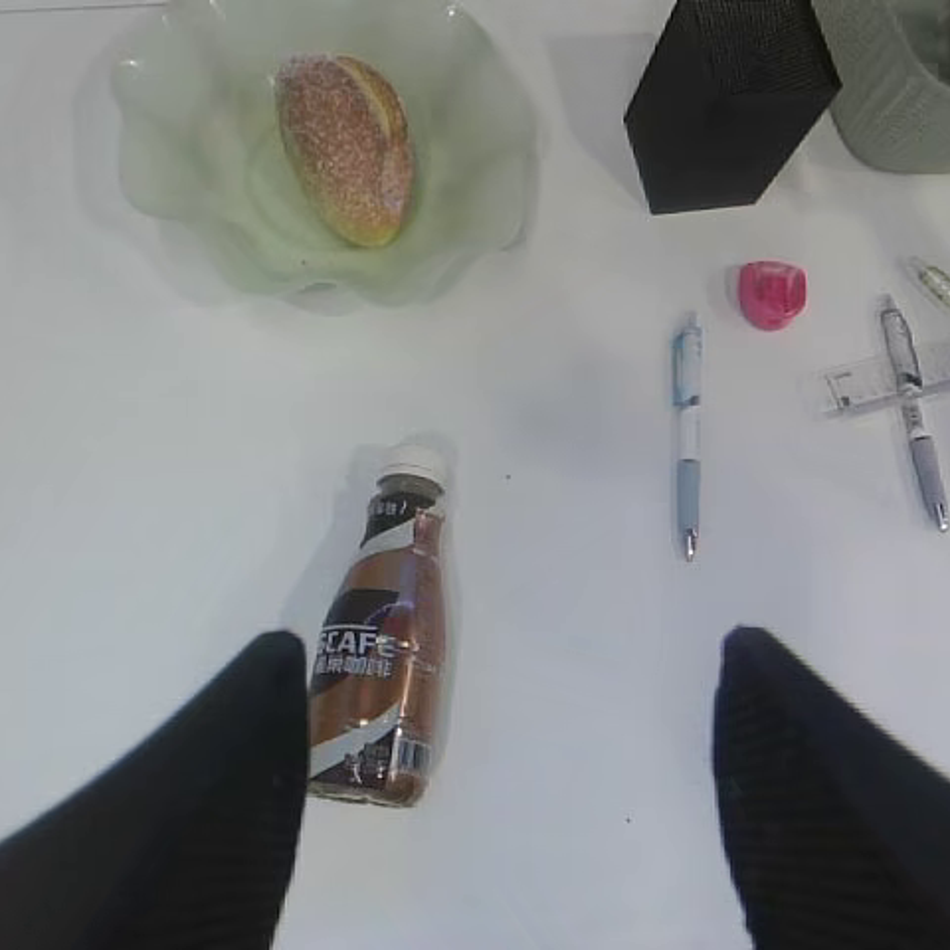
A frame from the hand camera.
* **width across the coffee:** 5.7 centimetres.
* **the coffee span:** 15.1 centimetres.
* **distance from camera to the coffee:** 41.8 centimetres.
